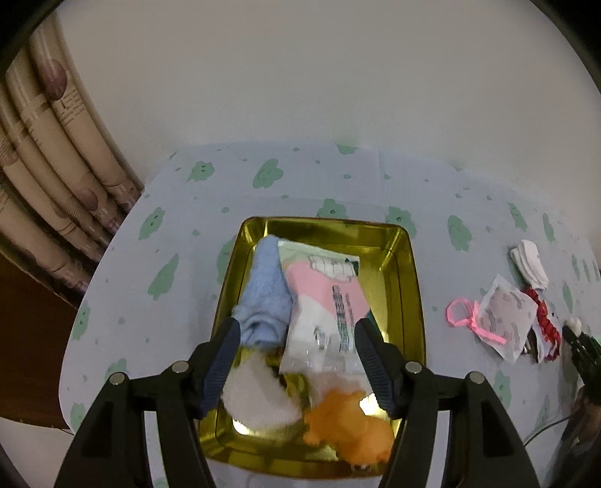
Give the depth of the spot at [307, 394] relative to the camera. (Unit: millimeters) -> 165
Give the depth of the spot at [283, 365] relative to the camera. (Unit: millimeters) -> 146
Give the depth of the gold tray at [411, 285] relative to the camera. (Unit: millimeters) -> 199
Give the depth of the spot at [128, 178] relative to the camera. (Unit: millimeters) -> 536
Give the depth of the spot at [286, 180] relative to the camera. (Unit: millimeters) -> 338
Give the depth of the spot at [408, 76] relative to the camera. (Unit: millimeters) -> 228
